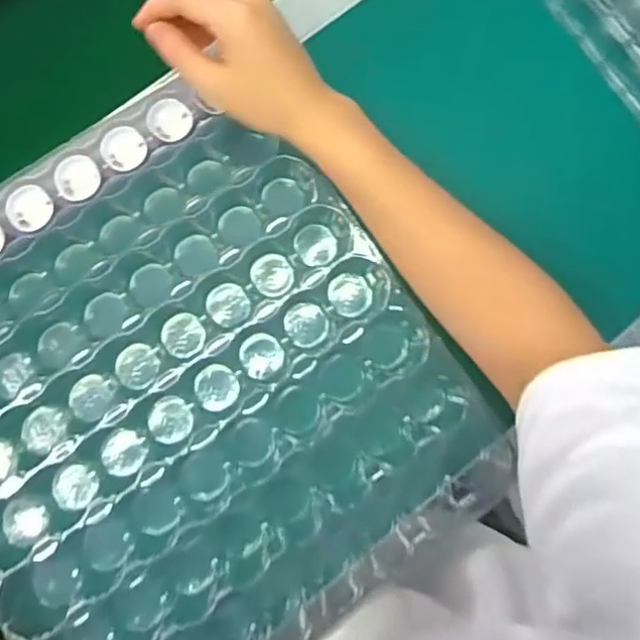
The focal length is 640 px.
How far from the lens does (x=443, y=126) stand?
1.806 ft

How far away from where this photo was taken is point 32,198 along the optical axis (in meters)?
0.40

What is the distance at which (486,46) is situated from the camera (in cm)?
50.9

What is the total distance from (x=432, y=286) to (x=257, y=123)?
0.15 m

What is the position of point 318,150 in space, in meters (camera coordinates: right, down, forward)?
(-0.002, -0.103, 0.368)

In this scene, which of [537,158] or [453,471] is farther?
[537,158]

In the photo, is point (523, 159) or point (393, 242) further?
point (523, 159)

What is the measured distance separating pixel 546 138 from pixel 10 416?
1.460ft

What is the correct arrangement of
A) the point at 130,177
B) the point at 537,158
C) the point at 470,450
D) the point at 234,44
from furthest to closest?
the point at 537,158, the point at 470,450, the point at 130,177, the point at 234,44

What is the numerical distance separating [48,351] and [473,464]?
28.6cm

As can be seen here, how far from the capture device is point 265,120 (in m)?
0.36

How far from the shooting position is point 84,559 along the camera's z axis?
0.42m

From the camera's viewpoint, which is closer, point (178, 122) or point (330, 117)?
point (330, 117)

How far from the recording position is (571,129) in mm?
495

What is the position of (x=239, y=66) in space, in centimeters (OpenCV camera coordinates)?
(-4.7, -14.8, 34.3)

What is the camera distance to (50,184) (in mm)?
401

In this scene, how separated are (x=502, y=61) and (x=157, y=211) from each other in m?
0.31

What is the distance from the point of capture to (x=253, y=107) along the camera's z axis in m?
0.35

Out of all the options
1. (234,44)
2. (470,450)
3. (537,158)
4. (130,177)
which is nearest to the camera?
(234,44)

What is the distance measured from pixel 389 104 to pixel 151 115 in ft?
0.80

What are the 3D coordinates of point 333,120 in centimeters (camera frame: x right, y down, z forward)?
(0.7, -11.9, 35.9)

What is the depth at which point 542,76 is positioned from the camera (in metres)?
0.50

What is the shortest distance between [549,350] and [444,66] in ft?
0.89
